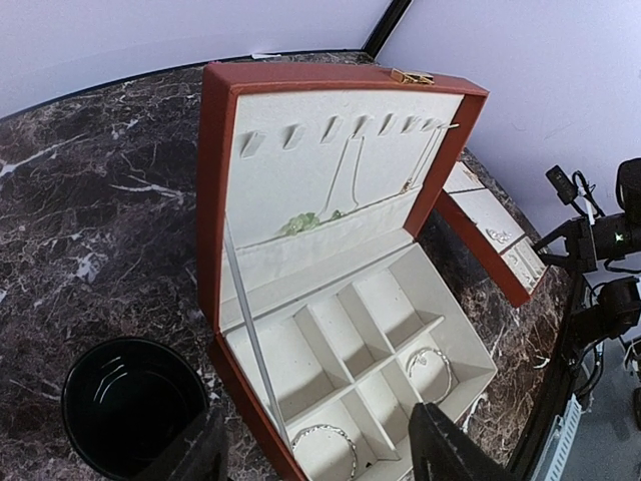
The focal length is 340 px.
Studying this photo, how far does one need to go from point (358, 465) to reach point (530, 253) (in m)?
0.34

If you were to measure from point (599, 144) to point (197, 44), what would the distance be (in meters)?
0.78

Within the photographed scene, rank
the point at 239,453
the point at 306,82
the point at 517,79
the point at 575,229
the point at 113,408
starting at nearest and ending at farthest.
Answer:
1. the point at 306,82
2. the point at 113,408
3. the point at 239,453
4. the point at 575,229
5. the point at 517,79

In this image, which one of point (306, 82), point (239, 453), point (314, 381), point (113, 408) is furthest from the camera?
point (314, 381)

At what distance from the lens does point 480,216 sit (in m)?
0.38

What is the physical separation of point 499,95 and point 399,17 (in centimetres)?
30.5

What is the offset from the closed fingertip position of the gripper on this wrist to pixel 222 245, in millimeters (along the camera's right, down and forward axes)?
(-48, -52, 79)

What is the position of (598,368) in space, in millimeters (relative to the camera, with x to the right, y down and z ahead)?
(548, 241, 467)

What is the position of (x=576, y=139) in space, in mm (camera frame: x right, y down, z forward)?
(546, -211, 543)

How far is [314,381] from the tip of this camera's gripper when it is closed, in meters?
0.21

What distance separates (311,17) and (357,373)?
620 mm

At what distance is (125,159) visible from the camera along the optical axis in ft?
1.09

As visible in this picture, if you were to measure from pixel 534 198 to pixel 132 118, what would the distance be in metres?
0.78

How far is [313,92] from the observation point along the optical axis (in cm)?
16.1

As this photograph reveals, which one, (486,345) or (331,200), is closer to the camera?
(331,200)

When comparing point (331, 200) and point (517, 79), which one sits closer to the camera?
point (331, 200)

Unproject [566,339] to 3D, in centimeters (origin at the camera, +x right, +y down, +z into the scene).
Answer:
(44.7, 17.1, 47.4)

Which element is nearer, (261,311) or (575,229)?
(261,311)

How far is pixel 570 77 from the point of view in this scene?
1.633 feet

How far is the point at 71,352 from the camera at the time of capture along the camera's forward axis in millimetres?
223

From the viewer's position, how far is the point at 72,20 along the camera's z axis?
284mm

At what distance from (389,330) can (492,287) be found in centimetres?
22.0

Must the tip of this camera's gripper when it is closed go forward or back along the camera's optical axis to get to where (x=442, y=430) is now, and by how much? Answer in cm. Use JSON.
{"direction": "back", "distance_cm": 1.7}

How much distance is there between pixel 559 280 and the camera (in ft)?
1.87

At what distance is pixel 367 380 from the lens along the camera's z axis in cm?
30.8

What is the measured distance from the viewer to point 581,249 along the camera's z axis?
0.34 m

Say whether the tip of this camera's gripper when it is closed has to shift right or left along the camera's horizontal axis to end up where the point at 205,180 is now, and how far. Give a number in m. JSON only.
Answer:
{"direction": "left", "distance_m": 0.052}
